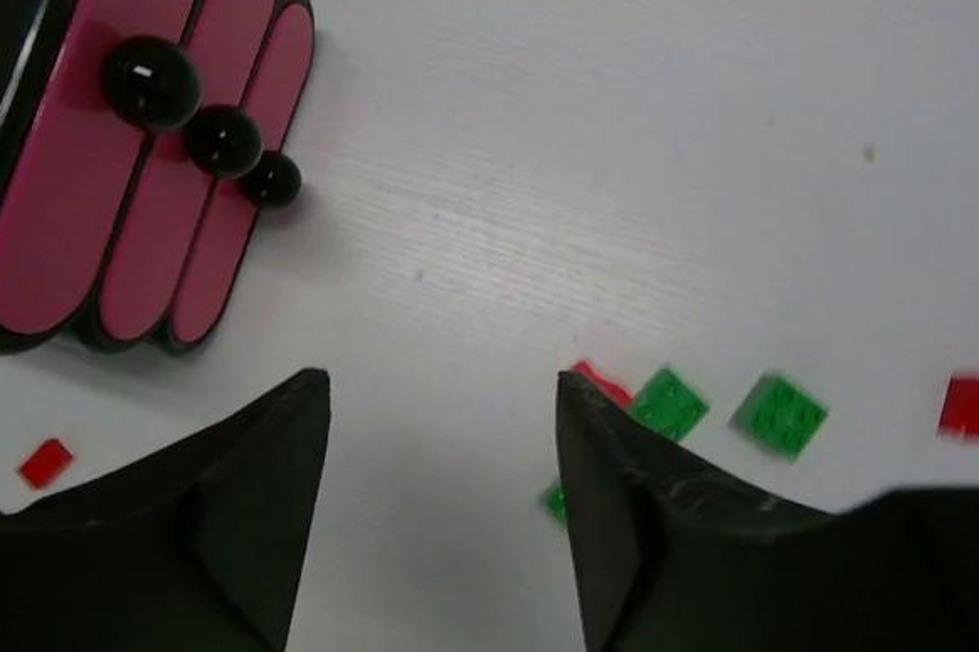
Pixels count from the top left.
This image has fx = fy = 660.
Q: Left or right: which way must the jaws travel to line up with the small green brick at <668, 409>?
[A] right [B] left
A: [A] right
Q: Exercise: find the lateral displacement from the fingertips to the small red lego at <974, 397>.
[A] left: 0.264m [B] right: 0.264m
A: [B] right: 0.264m
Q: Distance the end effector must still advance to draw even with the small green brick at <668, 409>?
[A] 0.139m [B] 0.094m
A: [B] 0.094m
